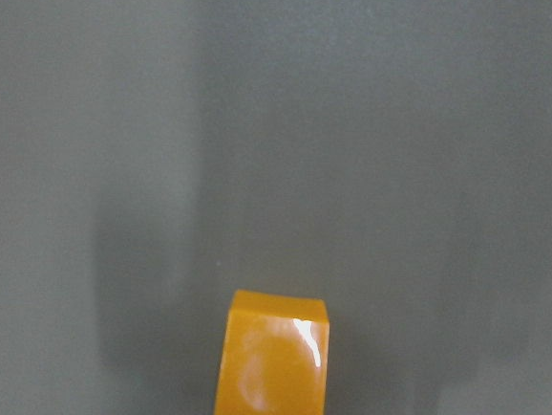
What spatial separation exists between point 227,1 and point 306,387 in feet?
0.387

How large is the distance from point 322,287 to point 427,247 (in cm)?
3.7

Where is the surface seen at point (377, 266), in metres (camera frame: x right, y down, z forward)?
(0.034, 0.020, 0.149)

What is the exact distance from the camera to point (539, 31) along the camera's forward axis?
137 mm

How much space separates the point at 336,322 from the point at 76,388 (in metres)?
0.096

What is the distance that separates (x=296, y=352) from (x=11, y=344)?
10.2 cm

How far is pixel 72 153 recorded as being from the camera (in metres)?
0.143

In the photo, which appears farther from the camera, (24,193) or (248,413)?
(24,193)

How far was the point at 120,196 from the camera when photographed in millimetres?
146

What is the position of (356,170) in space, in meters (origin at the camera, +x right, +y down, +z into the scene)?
(0.026, -0.012, 0.144)

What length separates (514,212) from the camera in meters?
0.146

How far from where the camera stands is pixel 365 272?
149 millimetres

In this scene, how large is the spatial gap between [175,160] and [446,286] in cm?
10.0

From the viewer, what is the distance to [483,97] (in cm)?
14.0

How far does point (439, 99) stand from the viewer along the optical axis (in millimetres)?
141

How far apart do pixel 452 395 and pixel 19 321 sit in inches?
6.08

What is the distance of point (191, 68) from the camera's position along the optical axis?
139 millimetres

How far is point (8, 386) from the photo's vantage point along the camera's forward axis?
15.6 cm

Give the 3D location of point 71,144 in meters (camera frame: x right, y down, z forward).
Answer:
(-0.067, -0.020, 0.143)

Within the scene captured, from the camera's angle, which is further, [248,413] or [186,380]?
[186,380]
